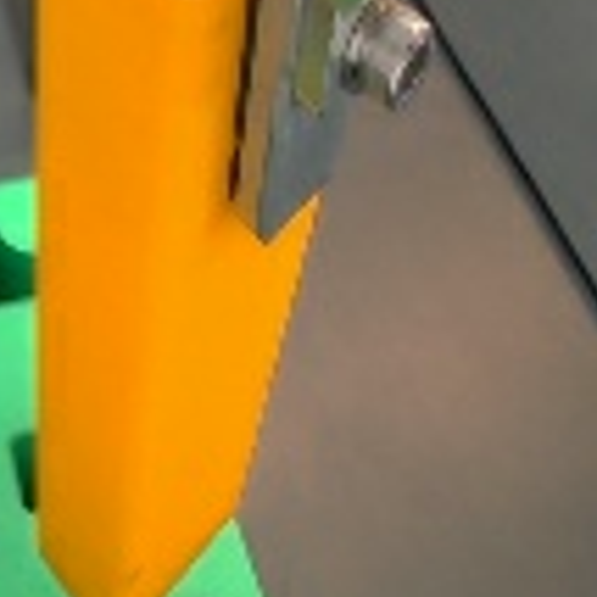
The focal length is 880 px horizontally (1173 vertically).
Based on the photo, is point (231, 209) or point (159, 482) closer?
point (231, 209)

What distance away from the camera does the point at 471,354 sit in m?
0.48

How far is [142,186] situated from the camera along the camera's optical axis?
0.426ft

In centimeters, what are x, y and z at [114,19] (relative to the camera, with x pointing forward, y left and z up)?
(11.9, 2.6, 2.9)

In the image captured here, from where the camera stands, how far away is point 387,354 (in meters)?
0.46

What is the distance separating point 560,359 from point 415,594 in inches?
5.87

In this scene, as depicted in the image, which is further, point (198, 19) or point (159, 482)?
point (159, 482)

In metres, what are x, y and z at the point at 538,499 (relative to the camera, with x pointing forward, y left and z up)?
(0.438, -0.110, -0.071)

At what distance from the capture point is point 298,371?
442mm

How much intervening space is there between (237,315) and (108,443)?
0.106 ft

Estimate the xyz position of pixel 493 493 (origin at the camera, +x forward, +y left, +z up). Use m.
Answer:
(0.432, -0.089, -0.068)

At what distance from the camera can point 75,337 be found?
164 millimetres

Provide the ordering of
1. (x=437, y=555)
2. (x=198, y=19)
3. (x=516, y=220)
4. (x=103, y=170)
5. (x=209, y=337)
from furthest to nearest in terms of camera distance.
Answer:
(x=516, y=220)
(x=437, y=555)
(x=209, y=337)
(x=103, y=170)
(x=198, y=19)

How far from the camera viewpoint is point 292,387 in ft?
1.43

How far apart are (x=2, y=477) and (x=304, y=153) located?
0.22 meters

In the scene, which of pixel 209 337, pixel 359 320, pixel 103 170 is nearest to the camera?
pixel 103 170

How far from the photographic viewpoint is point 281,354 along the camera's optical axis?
0.45 meters

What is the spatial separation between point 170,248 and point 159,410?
0.04 metres

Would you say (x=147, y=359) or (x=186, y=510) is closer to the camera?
(x=147, y=359)

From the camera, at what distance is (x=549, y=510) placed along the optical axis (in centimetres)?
43.5

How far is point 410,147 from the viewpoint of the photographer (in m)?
0.56

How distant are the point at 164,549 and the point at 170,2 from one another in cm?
12.2

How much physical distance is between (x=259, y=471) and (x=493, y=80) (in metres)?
0.29
